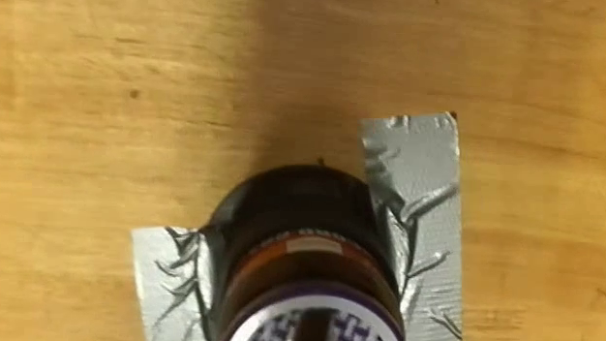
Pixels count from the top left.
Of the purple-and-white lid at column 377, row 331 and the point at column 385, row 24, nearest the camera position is the purple-and-white lid at column 377, row 331.
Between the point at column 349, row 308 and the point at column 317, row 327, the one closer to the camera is the point at column 317, row 327.
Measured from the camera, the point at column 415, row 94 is 35.1 cm away.
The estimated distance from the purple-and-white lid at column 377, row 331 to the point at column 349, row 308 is 1.2 cm.
